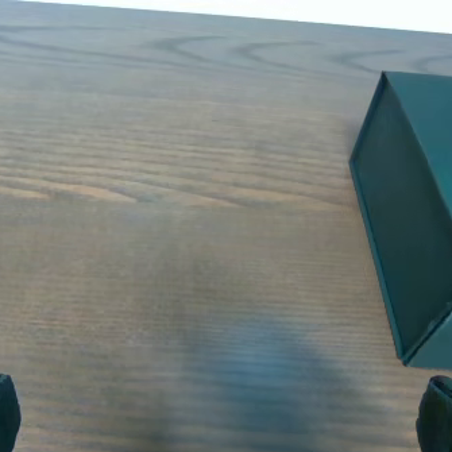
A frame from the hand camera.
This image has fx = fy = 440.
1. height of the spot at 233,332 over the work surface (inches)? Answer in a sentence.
It's 0.0 inches up.
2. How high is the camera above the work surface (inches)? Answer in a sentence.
The camera is at 8.7 inches.
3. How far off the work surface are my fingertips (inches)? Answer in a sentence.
I'd estimate 5.0 inches.
